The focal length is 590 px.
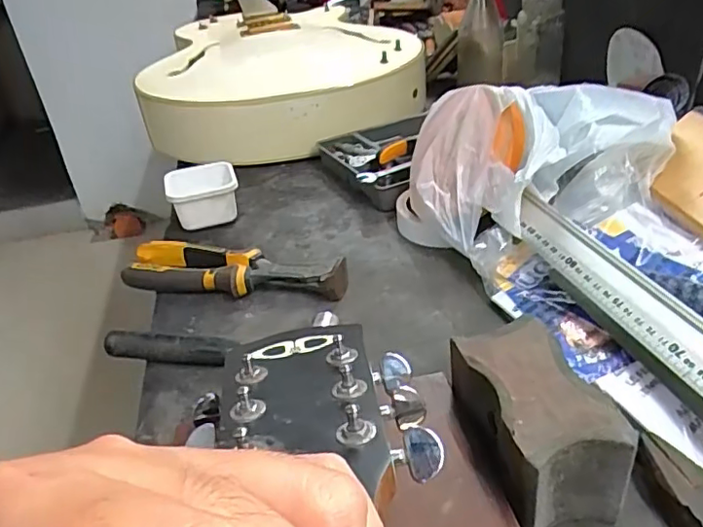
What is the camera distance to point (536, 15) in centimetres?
82.1

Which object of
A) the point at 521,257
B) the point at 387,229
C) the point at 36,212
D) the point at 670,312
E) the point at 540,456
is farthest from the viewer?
the point at 36,212

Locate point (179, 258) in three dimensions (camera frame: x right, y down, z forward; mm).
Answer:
(-165, -5, 564)

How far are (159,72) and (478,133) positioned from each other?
537 millimetres

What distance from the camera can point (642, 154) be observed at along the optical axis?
48.4 centimetres

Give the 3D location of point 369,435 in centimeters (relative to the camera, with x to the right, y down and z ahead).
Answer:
(0.7, 6.6, 22.5)

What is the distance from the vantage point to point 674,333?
35.1 cm

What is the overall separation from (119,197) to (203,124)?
1807 millimetres

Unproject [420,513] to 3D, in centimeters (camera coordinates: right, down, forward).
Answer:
(3.4, 12.6, 29.4)

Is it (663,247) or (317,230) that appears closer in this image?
(663,247)

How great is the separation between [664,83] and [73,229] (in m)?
2.341

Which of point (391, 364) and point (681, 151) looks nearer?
point (391, 364)

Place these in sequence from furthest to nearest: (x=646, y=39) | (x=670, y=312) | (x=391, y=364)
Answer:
(x=646, y=39), (x=670, y=312), (x=391, y=364)

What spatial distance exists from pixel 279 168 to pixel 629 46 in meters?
0.449

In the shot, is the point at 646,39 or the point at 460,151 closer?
the point at 460,151

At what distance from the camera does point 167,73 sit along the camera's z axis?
0.828m

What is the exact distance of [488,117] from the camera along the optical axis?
48.3cm

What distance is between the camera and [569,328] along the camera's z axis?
408 mm

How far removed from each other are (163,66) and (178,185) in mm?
264

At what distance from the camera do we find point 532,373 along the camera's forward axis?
12.44 inches

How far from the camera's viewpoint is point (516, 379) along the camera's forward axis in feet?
1.030

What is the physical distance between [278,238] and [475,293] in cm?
21.1

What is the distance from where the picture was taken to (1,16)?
239.0 cm
